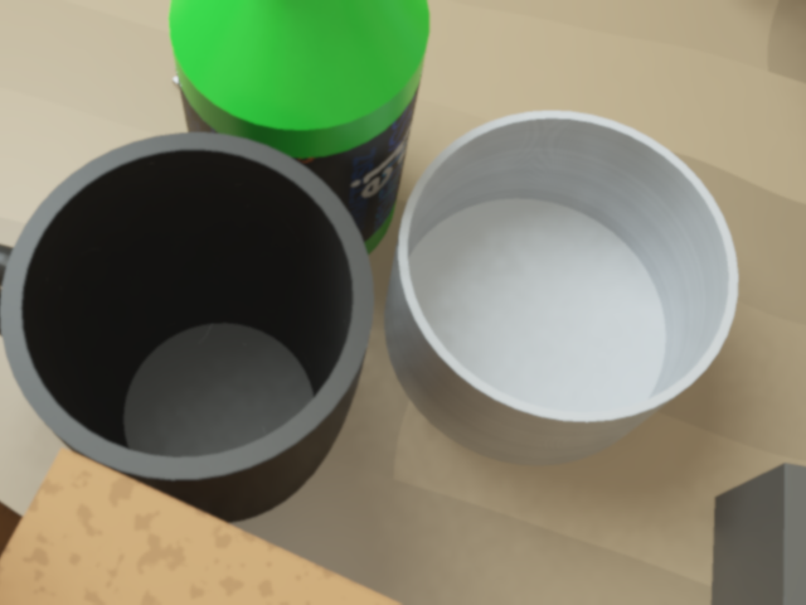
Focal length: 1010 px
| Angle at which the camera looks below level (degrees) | 68 |
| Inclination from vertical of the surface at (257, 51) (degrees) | 37 |
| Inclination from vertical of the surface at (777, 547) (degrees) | 0 |
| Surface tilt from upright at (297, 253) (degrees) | 2 |
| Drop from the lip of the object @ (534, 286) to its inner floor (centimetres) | 5.0 |
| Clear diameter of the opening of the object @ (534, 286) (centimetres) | 8.8 |
